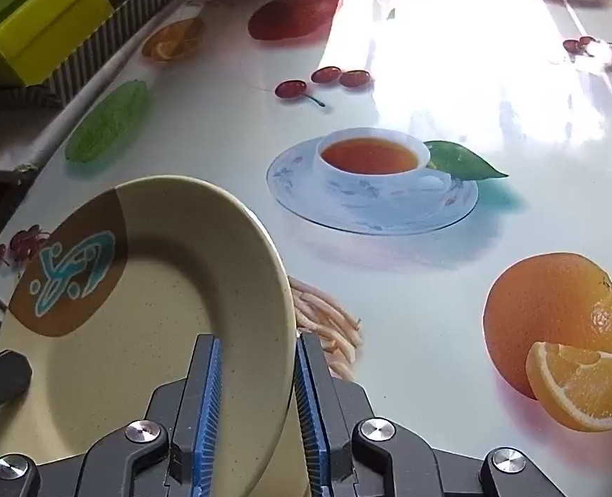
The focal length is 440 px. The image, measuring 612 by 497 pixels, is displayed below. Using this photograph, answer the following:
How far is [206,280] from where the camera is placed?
0.487 feet

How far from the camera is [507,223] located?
180 millimetres

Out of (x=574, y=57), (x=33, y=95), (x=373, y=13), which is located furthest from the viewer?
(x=33, y=95)

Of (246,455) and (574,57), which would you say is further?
(574,57)

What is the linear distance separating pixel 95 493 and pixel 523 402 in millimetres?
144

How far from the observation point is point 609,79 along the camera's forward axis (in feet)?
0.67

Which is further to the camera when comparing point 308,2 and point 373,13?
point 308,2

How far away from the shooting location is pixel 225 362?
0.13 metres

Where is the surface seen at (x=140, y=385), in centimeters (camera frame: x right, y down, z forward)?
(-5.9, 5.0, 14.3)

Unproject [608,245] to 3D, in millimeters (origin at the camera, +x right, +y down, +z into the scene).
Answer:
(136, 0, 160)

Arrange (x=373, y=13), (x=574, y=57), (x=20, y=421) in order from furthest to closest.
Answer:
(x=373, y=13) → (x=574, y=57) → (x=20, y=421)

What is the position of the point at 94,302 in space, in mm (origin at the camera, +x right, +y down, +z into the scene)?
(-88, 23, 166)

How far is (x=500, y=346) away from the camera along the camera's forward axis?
154 mm

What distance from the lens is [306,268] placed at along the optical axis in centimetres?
19.6

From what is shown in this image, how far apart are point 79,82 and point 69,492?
0.41m

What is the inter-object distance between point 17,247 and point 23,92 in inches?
7.90

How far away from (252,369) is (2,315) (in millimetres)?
218

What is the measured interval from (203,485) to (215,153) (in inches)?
8.34

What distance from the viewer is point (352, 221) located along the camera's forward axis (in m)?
0.20

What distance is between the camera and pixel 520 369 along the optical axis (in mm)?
147

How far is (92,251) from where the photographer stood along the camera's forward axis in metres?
0.17

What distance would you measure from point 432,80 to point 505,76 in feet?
0.15

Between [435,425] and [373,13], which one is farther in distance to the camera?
[373,13]
